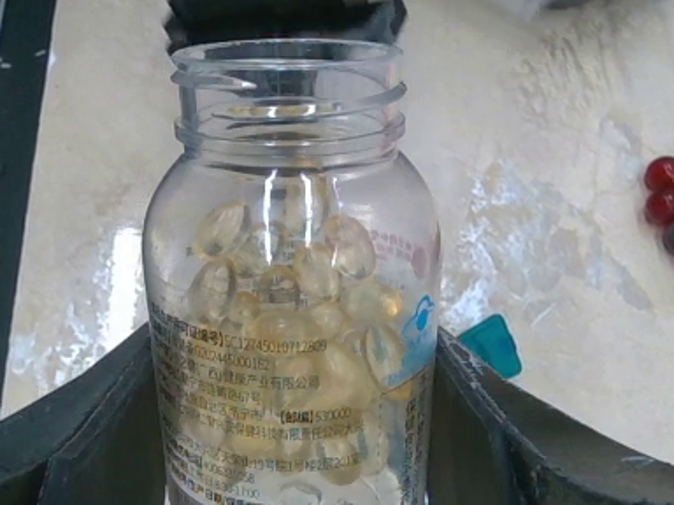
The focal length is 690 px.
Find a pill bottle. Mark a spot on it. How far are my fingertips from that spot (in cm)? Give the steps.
Where the fingertips would meet: at (298, 339), depth ≈ 14.9 cm
Pill bottle: at (293, 228), depth ≈ 9.6 cm
Forward = object depth - fingertip depth = 9.6 - 14.9 = -5.3 cm
Right of the fingertips ≈ 0.0 cm
Down from the fingertips ≈ -2.2 cm
Straight-line distance = √(forward² + right² + down²) = √((-5.3)² + 0.0² + (-2.2)²) = 5.7 cm
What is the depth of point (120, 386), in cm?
10.5
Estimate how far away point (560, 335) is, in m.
0.361
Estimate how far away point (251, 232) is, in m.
0.096
